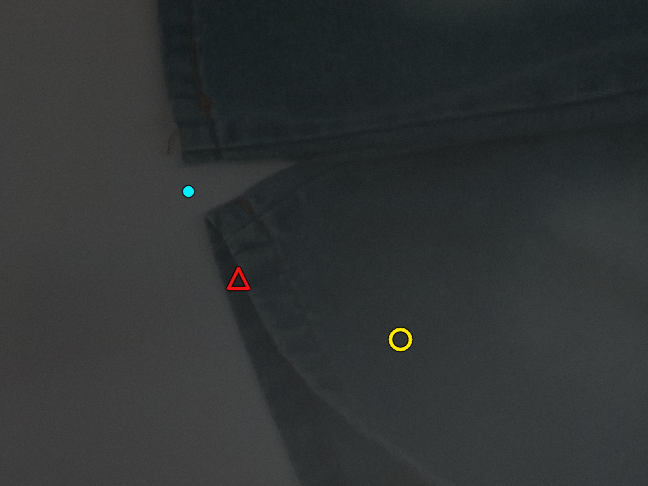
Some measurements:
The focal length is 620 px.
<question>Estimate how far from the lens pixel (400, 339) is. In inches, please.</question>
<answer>9.5</answer>
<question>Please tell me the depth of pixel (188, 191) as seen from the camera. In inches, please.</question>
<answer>10.3</answer>
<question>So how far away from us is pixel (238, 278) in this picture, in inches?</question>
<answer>9.9</answer>
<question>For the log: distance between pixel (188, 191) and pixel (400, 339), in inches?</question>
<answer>4.2</answer>
